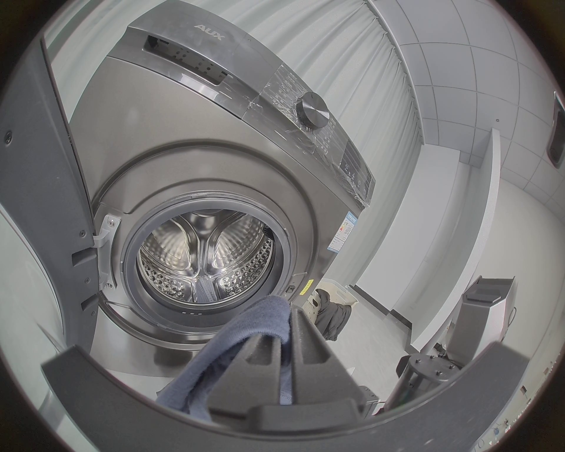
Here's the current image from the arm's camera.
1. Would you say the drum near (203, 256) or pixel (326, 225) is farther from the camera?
The drum near (203, 256)
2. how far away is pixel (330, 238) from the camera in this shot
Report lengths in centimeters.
37.3 cm
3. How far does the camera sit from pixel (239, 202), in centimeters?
22.2 cm
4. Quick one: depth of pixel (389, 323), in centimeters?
157.4 cm
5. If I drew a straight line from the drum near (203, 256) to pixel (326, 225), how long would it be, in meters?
0.454 m
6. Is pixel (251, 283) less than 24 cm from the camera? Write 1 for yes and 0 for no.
0
